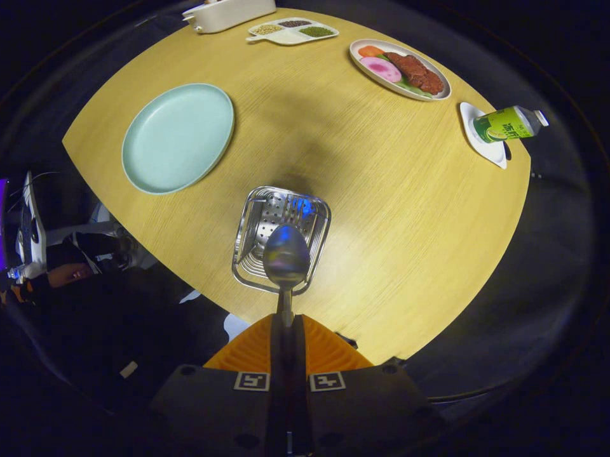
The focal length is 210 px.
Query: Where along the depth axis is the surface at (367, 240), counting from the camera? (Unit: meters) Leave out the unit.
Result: 0.292
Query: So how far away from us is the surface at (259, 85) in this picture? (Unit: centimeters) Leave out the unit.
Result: 25.5
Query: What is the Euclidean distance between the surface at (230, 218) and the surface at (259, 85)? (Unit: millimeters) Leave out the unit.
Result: 258
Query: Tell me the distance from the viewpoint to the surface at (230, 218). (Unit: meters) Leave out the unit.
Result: 0.293
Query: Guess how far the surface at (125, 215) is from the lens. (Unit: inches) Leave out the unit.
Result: 11.3
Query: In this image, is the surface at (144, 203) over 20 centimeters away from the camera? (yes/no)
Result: yes
